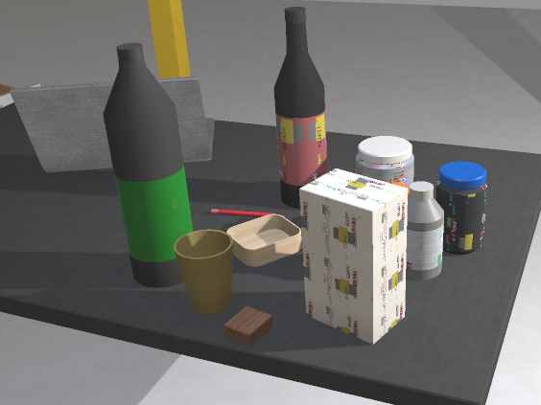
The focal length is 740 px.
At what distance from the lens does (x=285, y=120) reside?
110.6cm

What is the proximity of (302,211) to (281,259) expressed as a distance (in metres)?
0.205

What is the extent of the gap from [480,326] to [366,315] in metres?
0.143

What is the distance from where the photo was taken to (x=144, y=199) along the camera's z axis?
926 millimetres

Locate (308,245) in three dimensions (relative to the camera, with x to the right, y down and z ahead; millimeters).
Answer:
(44, 50, 850)

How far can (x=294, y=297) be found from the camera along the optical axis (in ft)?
3.085

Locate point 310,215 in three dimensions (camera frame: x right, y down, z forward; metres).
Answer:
(0.045, 0.015, 0.829)

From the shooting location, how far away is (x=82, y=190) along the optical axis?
1.282 meters

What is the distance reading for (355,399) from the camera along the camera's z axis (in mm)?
1650

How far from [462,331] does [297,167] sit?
1.295 ft

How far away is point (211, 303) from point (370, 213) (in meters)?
0.255

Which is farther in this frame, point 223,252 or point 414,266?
point 414,266

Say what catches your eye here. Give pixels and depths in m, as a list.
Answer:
- bottle (299, 113): 1.093 m
- jar (462, 206): 0.966 m
- cup (206, 271): 0.882 m
- block (247, 326): 0.858 m

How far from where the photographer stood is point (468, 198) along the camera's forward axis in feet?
3.152

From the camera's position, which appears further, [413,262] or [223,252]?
[413,262]

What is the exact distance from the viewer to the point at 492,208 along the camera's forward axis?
1120 millimetres

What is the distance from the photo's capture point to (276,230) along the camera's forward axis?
109.8cm
